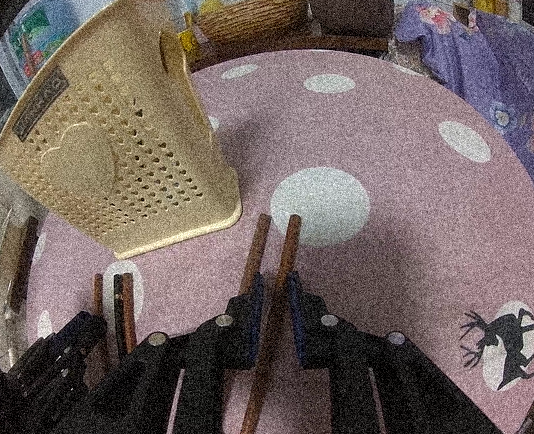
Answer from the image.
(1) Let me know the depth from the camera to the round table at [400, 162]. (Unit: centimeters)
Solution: 15.8 centimetres
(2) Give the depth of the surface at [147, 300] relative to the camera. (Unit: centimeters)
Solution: 14.5 centimetres
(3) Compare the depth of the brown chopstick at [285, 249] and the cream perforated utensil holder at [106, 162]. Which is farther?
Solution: the brown chopstick
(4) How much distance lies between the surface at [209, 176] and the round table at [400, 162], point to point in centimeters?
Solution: 15.1 centimetres
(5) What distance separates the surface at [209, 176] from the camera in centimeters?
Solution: 12.7 centimetres
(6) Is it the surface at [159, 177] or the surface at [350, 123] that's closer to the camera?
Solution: the surface at [159, 177]
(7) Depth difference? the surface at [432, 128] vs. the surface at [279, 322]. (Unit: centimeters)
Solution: 5.5 centimetres
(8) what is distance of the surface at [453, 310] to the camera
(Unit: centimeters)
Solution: 9.0 centimetres
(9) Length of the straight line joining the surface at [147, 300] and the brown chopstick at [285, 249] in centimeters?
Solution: 11.4 centimetres
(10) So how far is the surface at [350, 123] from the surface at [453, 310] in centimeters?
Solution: 18.9 centimetres
